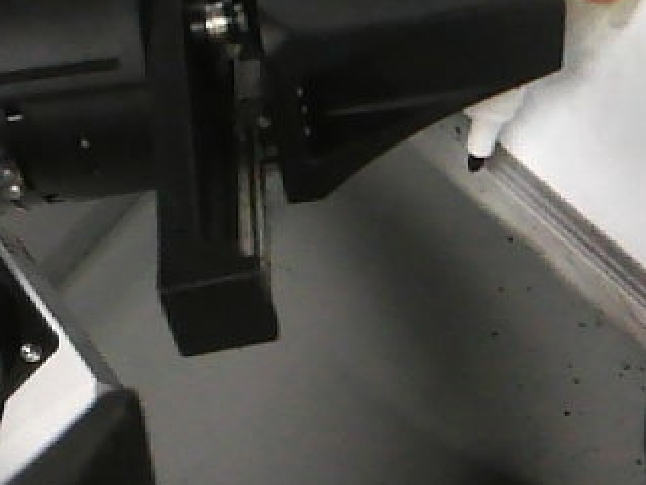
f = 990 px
Compute the depth of the spot at <261, 126> in camera coordinates. Measure in mm. A rough figure will do.

218

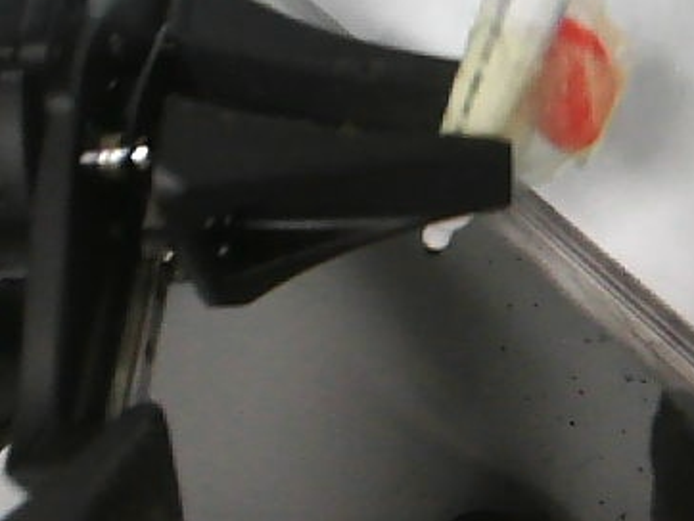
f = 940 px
Compute the depth of the spot at <441, 508> in camera coordinates. Measure in mm. A rough figure will do.

1209

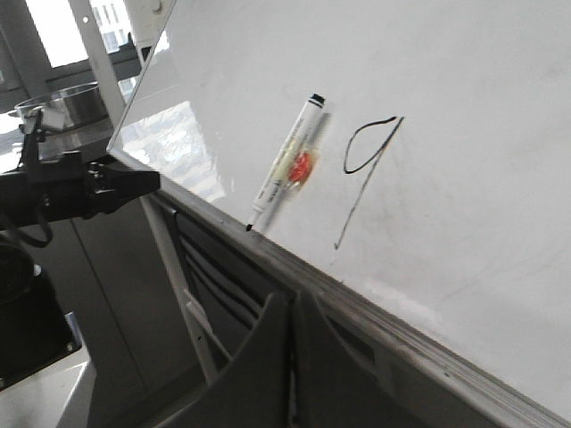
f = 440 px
Compute the depth of the spot at <334, 372> in camera coordinates. Measure in mm. A rough figure will do.

74

